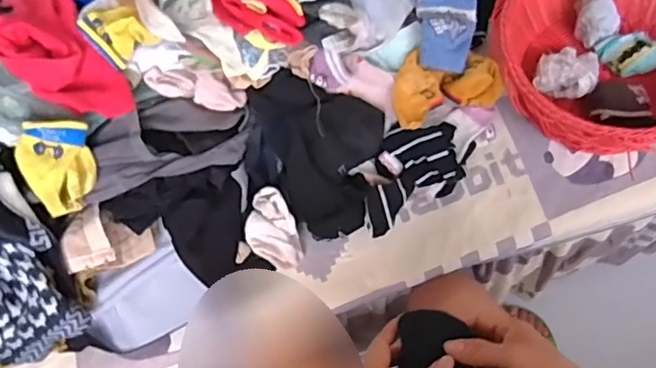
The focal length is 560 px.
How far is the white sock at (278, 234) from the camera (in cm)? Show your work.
Edge pixels: (255, 193), (295, 271)
Physical size ≈ 10.1 cm
Apparent size = √((295 - 255)² + (271 - 193)²) = 88 px
Distance from the camera = focal length × physical size / apparent size = 560 × 10.1 / 88 = 64.3 cm
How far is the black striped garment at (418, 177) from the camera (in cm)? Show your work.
Edge pixels: (366, 211), (475, 144)
Physical size ≈ 15.0 cm
Apparent size = √((475 - 366)² + (211 - 144)²) = 128 px
Distance from the camera = focal length × physical size / apparent size = 560 × 15.0 / 128 = 65.6 cm
